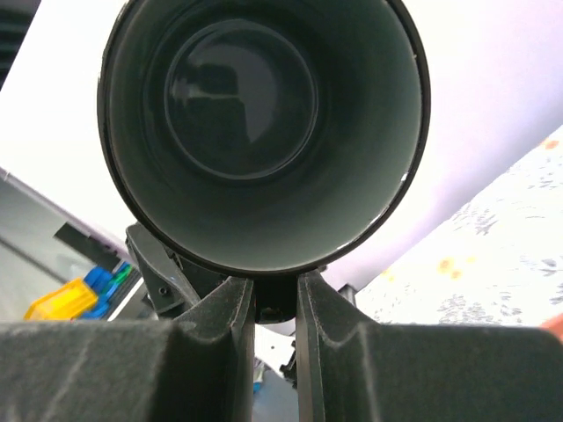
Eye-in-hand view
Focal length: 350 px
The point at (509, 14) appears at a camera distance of 638 millimetres.
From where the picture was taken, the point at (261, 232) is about 122 millimetres away.
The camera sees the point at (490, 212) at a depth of 665 millimetres.
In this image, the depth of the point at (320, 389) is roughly 59 millimetres.
